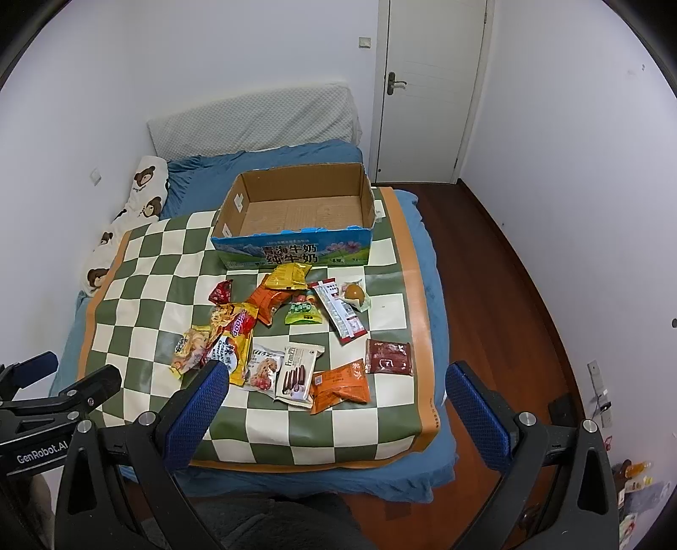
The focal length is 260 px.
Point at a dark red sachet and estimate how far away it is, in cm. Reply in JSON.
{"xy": [388, 357], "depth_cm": 47.2}
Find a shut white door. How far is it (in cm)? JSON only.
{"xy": [427, 84], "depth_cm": 144.6}
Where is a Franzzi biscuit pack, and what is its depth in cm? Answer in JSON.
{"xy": [298, 370], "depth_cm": 44.7}
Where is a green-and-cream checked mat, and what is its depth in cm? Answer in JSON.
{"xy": [380, 304], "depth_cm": 52.8}
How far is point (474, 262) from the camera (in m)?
1.669
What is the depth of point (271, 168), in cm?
62.8
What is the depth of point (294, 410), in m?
0.430
